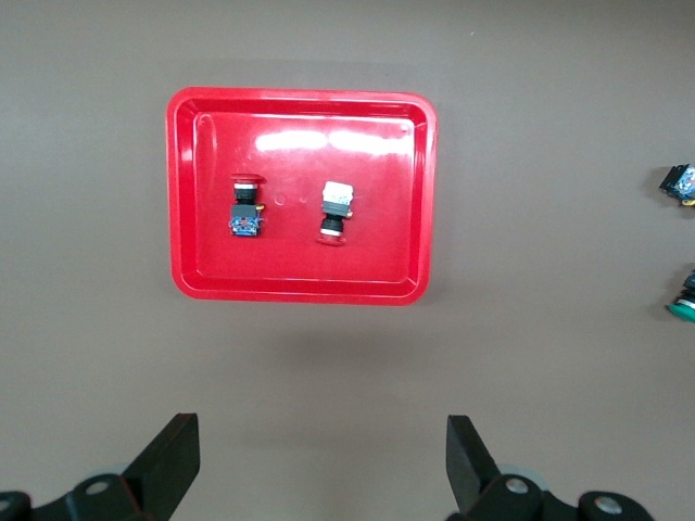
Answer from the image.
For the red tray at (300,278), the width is 33cm.
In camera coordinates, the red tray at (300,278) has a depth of 57cm.
